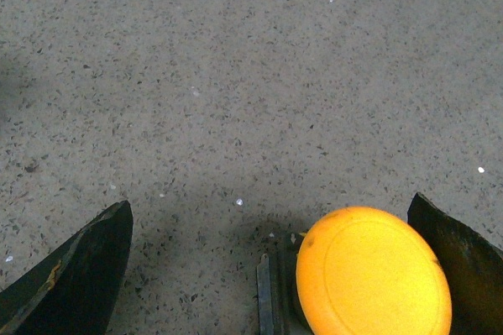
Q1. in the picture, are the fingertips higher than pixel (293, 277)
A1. yes

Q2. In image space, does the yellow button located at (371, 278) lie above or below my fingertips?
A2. below

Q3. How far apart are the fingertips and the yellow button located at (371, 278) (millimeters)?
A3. 36 millimeters

